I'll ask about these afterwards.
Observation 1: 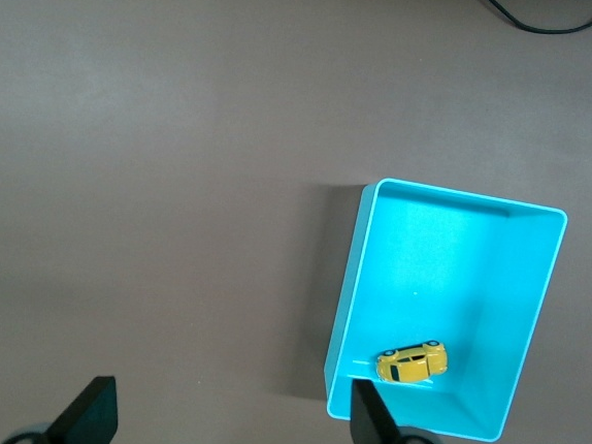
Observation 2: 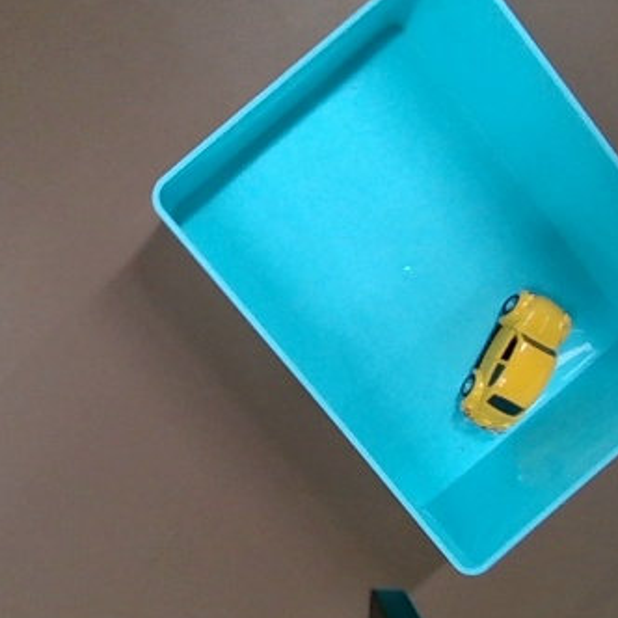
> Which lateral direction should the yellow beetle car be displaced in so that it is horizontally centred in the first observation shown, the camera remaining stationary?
left
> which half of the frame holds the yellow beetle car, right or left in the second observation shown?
right
